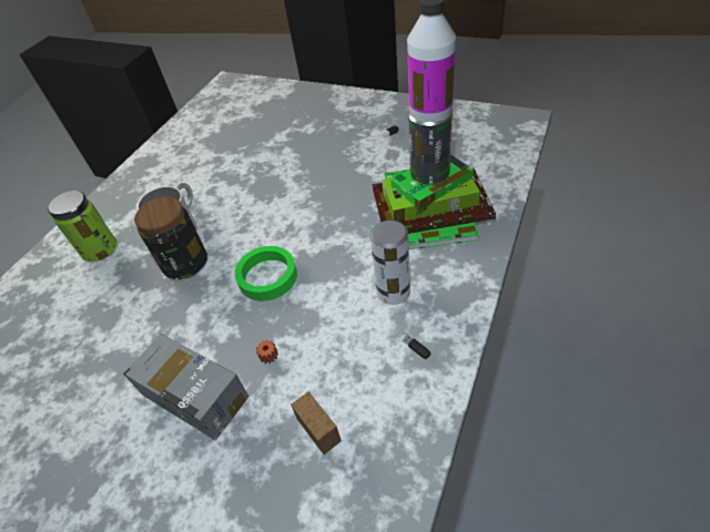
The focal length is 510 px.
<question>What distance is pixel (100,197) from the camera at? Round it. Don't use digits.</question>
<answer>One hundred three centimetres</answer>
<question>What distance is the jar at (171,237) from the camera at? Round it. Don't use digits.</question>
<answer>Seventy-nine centimetres</answer>
<question>What distance is the plug at (416,347) from the camera at? Round it. Don't use digits.</question>
<answer>Seventy-one centimetres</answer>
<question>What distance is the box at (316,422) from the camera at? Round it. Don't use digits.</question>
<answer>Sixty-two centimetres</answer>
